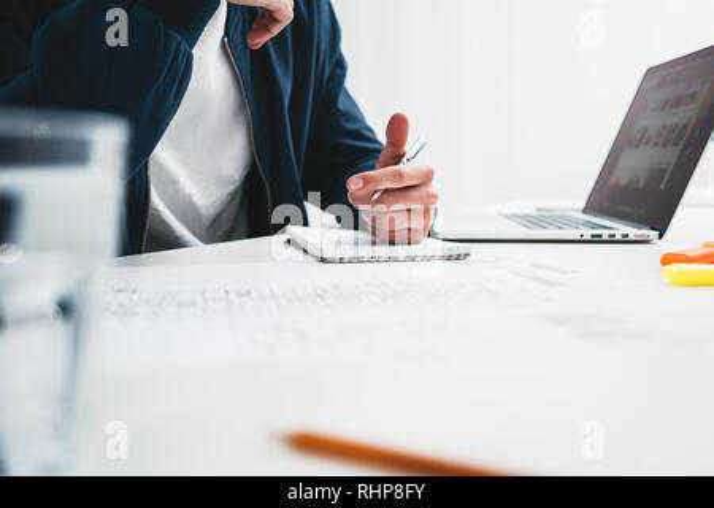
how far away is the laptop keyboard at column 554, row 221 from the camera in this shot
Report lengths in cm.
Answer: 103.2 cm.
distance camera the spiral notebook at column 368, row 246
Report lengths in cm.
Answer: 79.7 cm.
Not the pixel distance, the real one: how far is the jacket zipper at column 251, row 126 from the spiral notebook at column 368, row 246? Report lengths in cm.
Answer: 37.2 cm.
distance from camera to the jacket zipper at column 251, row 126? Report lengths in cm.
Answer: 110.6 cm.
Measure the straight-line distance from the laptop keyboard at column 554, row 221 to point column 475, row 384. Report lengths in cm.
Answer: 57.8 cm.
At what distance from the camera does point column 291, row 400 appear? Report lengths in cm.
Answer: 47.3 cm.
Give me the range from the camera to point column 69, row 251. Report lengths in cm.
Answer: 44.5 cm.
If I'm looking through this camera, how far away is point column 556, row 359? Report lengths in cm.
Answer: 50.2 cm.
